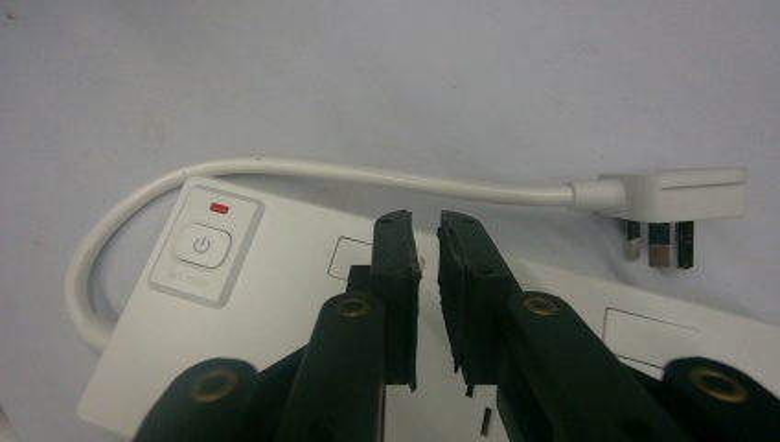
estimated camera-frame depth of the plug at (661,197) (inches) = 5
